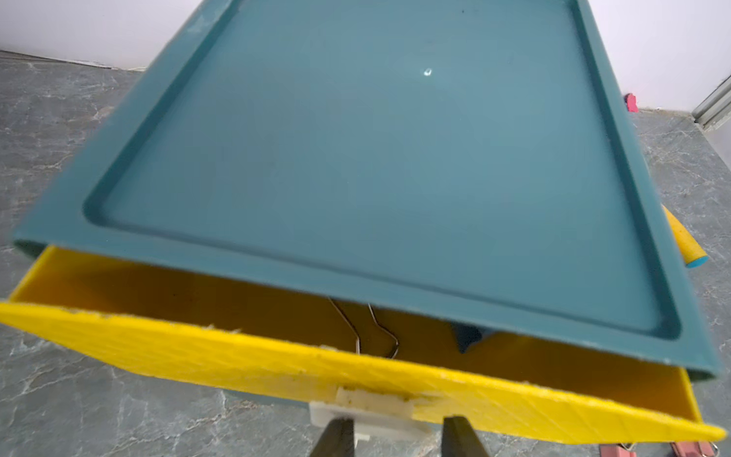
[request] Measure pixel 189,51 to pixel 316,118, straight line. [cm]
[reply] 5 cm
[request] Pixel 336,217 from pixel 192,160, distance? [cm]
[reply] 4 cm
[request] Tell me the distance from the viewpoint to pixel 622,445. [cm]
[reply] 26 cm
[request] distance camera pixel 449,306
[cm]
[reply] 8 cm
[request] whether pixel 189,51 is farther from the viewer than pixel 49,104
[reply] no
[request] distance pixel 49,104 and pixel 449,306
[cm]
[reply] 50 cm
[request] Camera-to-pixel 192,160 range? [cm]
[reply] 10 cm
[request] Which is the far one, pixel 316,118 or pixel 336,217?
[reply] pixel 316,118
